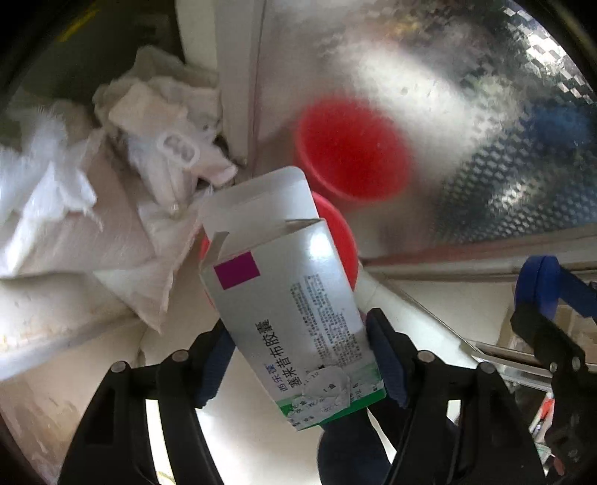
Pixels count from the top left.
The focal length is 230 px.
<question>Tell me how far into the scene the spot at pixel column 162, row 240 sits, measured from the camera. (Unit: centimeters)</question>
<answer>Around 35.3 cm.</answer>
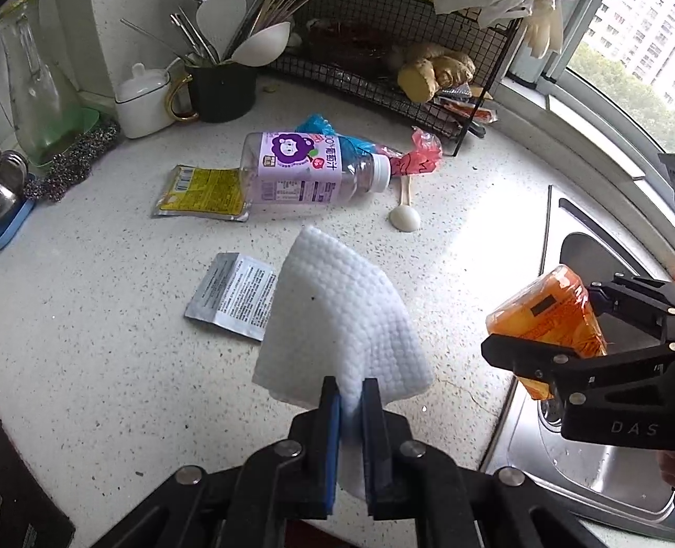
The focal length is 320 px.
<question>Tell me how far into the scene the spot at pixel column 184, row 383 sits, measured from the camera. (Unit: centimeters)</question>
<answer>Around 20.9 cm.</answer>
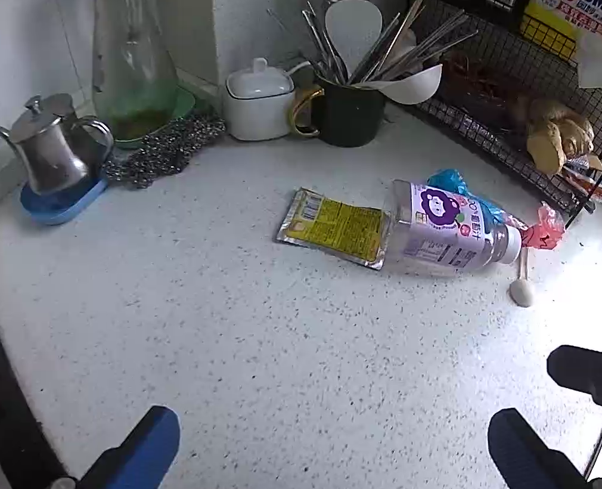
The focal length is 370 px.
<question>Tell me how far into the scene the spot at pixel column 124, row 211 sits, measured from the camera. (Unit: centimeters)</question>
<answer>Around 35.4 cm.</answer>
